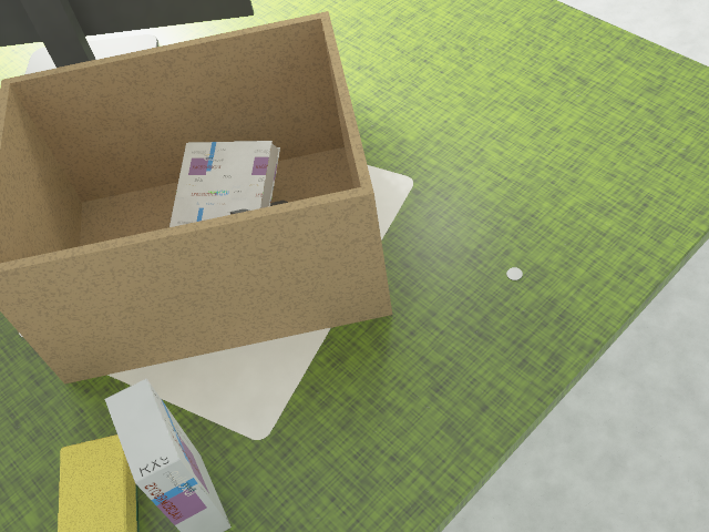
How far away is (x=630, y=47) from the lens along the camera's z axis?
1171mm

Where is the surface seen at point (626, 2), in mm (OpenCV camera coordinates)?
(846, -819, 2461)

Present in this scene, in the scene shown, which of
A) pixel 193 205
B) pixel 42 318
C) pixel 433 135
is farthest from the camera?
pixel 433 135

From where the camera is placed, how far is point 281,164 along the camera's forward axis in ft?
3.64

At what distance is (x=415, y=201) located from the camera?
3.430ft

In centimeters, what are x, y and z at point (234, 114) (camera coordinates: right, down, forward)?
(-15.7, -19.8, 103.6)

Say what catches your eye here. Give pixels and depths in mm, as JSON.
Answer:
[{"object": "box", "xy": [165, 460], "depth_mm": 673}]

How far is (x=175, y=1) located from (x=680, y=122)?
2.425ft

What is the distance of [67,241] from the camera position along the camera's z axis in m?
1.02

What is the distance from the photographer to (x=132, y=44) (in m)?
1.30

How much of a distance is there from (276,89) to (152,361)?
0.38 meters

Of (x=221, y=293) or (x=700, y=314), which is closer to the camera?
(x=221, y=293)

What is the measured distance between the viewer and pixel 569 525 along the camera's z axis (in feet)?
5.09

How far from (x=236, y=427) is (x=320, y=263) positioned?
210mm

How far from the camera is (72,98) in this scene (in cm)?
97.2

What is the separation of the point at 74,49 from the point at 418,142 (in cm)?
54.4

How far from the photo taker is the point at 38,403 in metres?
0.93
